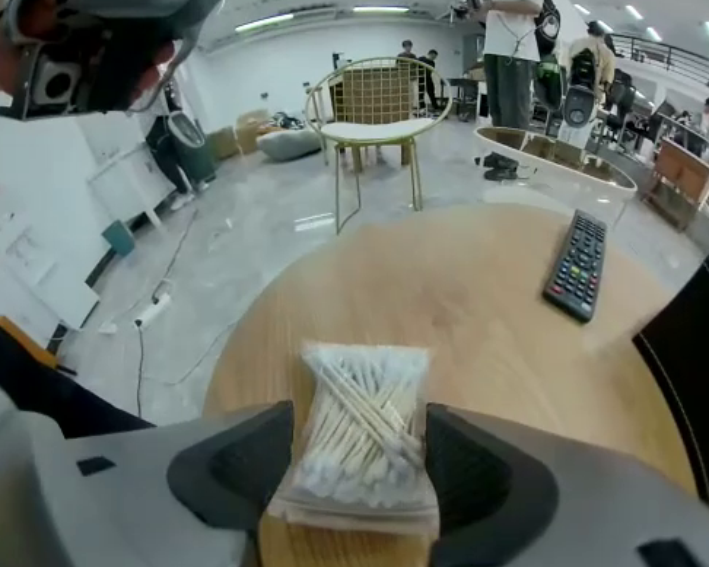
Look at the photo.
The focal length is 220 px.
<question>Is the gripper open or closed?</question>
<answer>Partly open, around a bag</answer>
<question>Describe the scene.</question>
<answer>A gripper is positioned around a clear bag of cotton swabs at a round wooden table, which also has a black remote control on it. Behind the table is a gold wire chair with a white seat on a shiny grey floor. Several people and assorted furniture are in the background of the large white room.</answer>
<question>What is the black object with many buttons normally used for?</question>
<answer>Controlling a TV or similar device</answer>
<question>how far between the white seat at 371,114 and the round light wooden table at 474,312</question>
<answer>1.771 metres</answer>
